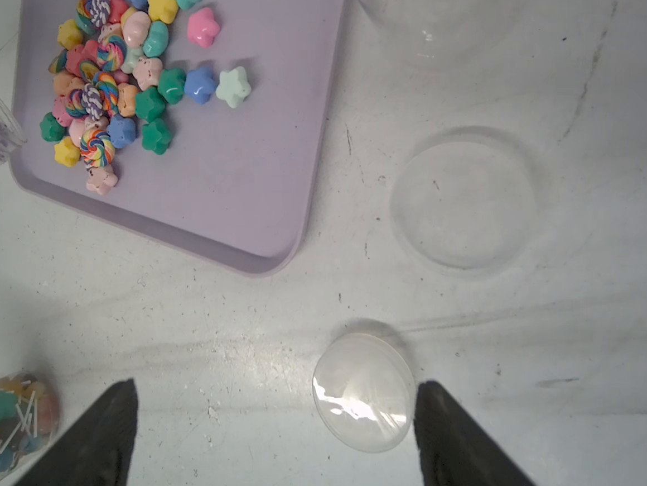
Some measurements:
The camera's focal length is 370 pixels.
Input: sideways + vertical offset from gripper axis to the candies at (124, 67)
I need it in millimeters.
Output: Go 114 millimeters left and 38 millimeters up.
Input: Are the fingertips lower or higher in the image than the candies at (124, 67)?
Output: In the image, the fingertips appear lower than the candies at (124, 67).
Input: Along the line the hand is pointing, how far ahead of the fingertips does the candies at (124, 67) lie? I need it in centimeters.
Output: 22.3 centimeters from the fingertips.
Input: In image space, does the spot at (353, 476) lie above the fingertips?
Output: No.
